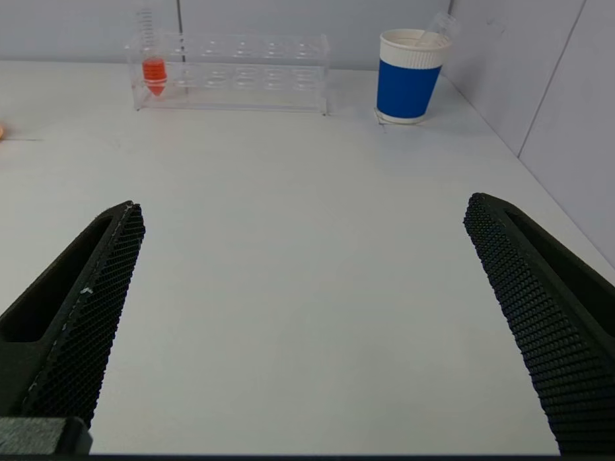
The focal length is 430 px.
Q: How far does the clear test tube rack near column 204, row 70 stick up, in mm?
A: 33
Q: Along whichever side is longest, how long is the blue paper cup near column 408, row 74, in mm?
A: 108
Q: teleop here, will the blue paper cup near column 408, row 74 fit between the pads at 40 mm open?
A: no
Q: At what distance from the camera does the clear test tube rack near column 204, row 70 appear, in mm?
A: 621
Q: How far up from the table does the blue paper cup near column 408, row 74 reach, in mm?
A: 90
